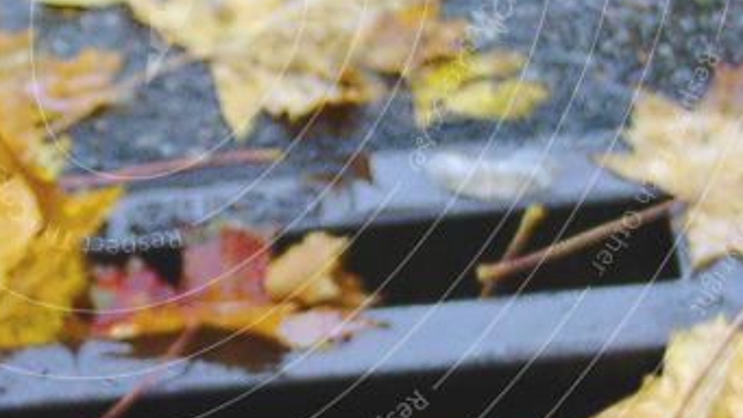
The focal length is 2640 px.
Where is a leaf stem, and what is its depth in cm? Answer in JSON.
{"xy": [171, 166], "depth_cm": 101.0}
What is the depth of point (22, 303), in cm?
98.6
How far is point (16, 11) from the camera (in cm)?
103.9
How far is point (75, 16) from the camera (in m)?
1.038
